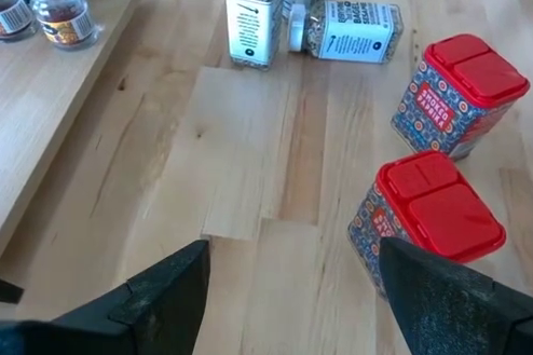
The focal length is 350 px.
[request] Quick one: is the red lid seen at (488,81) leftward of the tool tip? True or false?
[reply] false
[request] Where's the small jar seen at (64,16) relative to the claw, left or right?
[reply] left
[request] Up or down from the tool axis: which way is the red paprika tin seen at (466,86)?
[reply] up
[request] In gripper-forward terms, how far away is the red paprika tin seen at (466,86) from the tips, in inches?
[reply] 6.0in
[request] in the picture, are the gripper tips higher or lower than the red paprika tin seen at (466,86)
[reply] lower
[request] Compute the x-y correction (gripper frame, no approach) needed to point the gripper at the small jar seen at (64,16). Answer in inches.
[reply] left by 6.6in, up by 3.7in
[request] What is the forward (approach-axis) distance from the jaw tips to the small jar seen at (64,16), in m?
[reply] 0.212m
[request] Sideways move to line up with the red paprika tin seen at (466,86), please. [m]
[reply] right by 0.131m
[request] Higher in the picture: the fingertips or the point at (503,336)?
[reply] the fingertips
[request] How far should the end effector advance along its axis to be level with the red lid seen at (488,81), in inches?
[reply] 6.0in
